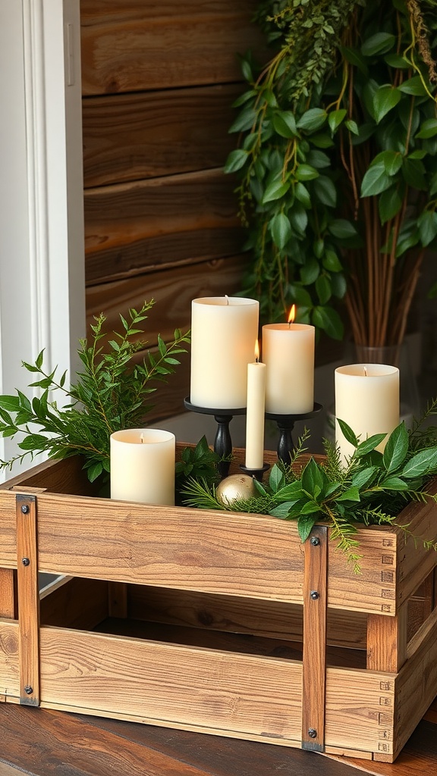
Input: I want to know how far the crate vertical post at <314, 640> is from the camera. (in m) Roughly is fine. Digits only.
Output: 1.6
